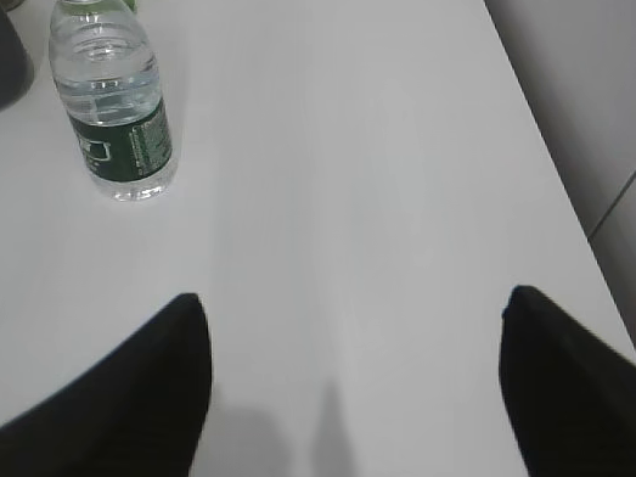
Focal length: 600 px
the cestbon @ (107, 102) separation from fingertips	0.284 m
